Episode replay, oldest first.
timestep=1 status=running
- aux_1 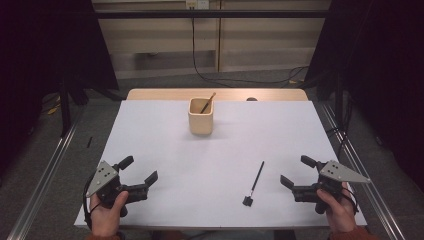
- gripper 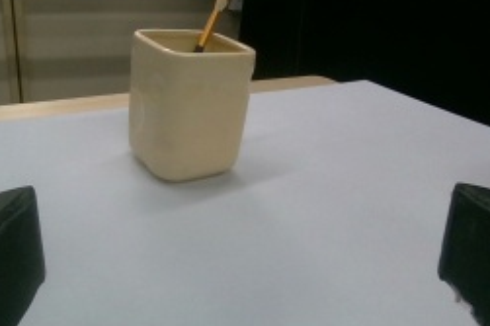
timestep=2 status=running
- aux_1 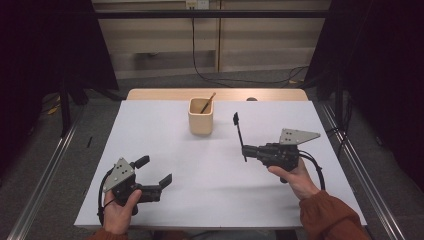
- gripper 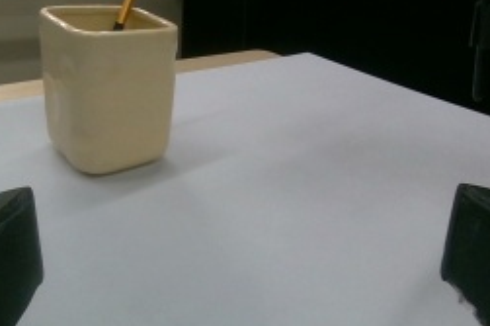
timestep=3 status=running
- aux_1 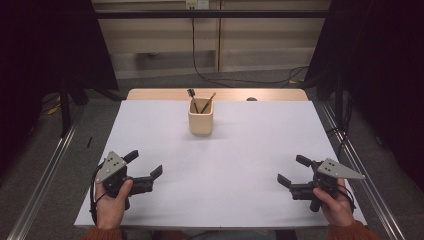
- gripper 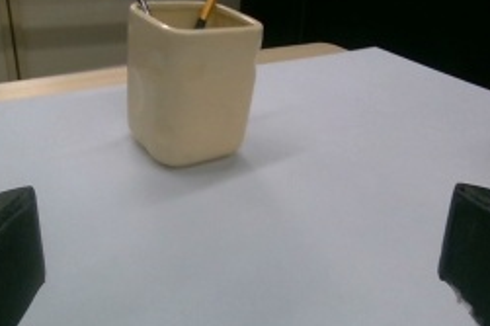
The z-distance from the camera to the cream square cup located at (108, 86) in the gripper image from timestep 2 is 28 centimeters.
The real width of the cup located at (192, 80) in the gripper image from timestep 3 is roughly 10 centimeters.
